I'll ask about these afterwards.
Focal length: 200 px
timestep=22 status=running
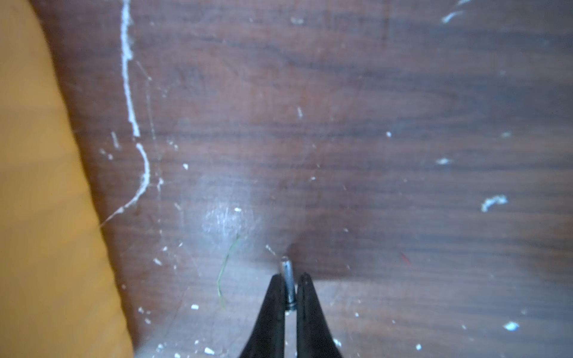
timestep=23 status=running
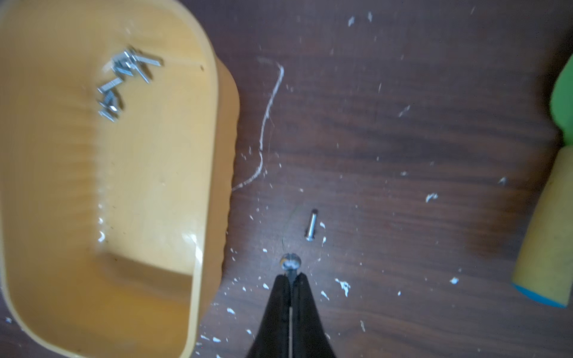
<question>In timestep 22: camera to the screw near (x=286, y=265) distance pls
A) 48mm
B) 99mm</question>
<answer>B) 99mm</answer>
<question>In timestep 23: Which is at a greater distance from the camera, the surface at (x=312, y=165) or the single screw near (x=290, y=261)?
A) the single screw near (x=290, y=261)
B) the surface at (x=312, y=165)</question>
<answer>B) the surface at (x=312, y=165)</answer>
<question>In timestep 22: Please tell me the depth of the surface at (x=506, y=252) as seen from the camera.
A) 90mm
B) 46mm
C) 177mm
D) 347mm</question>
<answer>A) 90mm</answer>
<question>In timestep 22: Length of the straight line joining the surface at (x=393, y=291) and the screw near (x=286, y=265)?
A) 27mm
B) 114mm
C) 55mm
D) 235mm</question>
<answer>C) 55mm</answer>
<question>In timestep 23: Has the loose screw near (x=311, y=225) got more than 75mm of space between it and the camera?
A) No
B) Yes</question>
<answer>B) Yes</answer>
